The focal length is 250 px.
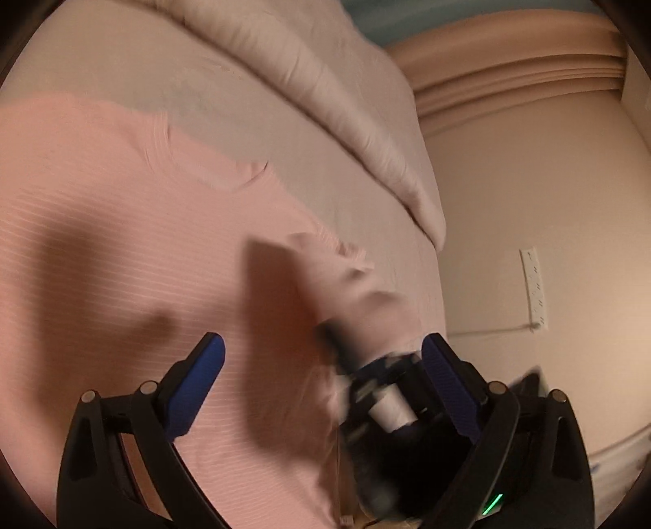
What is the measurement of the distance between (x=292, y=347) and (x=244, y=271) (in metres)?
0.088

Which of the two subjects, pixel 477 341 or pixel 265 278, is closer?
pixel 265 278

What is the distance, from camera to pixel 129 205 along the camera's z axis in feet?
0.450

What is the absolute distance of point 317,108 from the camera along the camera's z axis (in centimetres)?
33.3

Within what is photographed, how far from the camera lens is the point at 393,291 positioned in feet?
1.585

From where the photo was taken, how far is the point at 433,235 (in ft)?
2.654

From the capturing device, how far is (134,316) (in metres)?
0.129

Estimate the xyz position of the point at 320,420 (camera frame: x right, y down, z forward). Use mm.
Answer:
(-6, 168, 247)

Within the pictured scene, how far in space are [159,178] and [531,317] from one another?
4.608 feet

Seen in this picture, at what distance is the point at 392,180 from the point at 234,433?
535 mm

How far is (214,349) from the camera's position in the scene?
0.326 ft

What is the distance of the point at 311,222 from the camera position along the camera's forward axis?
0.310 meters

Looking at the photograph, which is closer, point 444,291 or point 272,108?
point 272,108

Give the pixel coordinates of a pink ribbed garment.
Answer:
(101, 243)

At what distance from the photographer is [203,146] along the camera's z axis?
0.197m

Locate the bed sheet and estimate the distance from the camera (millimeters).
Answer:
(203, 101), 199 millimeters

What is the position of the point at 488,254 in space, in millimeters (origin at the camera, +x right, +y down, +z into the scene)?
(801, -67, 1078)

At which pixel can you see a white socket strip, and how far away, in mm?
(534, 289), 931 mm

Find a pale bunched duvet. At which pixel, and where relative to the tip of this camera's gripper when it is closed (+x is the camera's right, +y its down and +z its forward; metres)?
[325, 81], offset (0.000, -0.305, 0.168)

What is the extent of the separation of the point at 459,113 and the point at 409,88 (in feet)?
1.226

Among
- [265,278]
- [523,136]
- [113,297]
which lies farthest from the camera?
[523,136]
